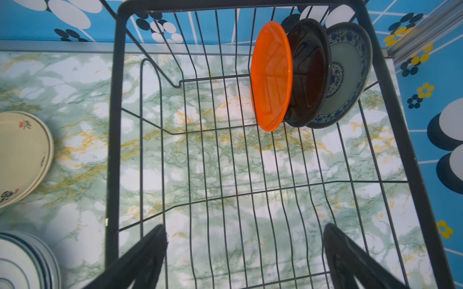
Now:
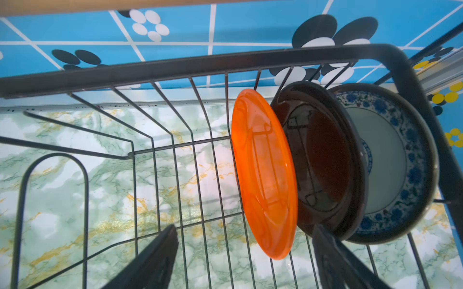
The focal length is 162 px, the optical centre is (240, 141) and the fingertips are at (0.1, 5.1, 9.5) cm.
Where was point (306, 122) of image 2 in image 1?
[305, 54]
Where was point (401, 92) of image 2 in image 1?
[360, 23]
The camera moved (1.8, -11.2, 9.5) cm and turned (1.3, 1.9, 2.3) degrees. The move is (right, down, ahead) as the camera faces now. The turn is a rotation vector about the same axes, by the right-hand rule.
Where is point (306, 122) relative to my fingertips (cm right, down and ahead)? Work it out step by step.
Match in image 1: (305, 54)
Lens distortion: small, but non-square pixels can throw off triangulation
Estimated depth ≈ 16.7 cm
Right of the camera ≈ 6.8 cm
Down from the camera ≈ -1.8 cm
From the fingertips = (right, down, depth) − fingertips = (6.8, -1.8, 16.7) − (0.1, 5.1, 9.5) = (6.7, -6.9, 7.2) cm
Between the fingers? no
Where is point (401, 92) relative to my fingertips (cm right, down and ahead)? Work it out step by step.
Match in image 1: (360, 23)
Lens distortion: small, but non-square pixels can throw off triangulation
Estimated depth ≈ 12.9 cm
Right of the camera ≈ 12.8 cm
Down from the camera ≈ -3.7 cm
From the fingertips = (right, down, depth) − fingertips = (12.8, -3.7, 12.9) − (0.1, 5.1, 9.5) = (12.7, -8.8, 3.4) cm
Between the fingers? no
